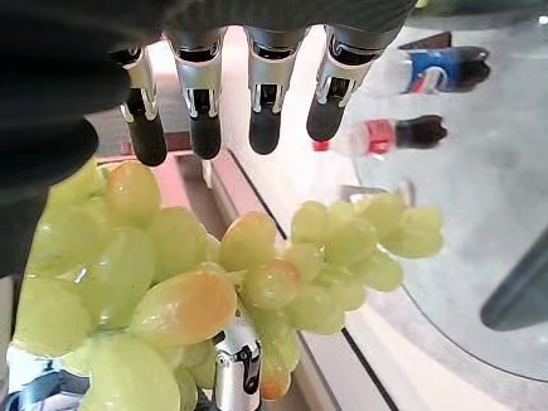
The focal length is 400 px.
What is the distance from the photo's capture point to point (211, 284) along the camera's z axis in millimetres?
120

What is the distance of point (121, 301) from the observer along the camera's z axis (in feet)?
0.40

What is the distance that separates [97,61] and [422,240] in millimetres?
203

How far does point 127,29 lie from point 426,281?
81.1 centimetres

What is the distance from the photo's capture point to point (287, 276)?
159 mm

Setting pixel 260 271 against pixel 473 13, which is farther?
pixel 473 13

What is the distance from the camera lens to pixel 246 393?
0.483 feet

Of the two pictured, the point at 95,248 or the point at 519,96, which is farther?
the point at 519,96

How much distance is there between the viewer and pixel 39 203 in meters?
0.06

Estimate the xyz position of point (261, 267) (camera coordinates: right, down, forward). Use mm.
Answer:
(-5, 26, 164)

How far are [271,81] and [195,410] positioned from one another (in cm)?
13.8

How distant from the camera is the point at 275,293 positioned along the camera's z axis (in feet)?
0.51

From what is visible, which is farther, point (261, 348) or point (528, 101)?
point (528, 101)

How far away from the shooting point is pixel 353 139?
25.71 inches

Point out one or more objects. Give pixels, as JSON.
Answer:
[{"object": "grapes", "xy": [183, 300]}]

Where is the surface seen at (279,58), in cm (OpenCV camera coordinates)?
(0.1, -4.8, 13.7)

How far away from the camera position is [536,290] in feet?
1.95

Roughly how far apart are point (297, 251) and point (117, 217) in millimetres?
92
